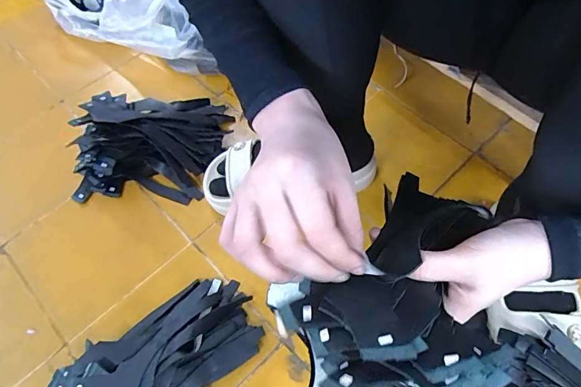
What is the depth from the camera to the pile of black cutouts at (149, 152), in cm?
61.7
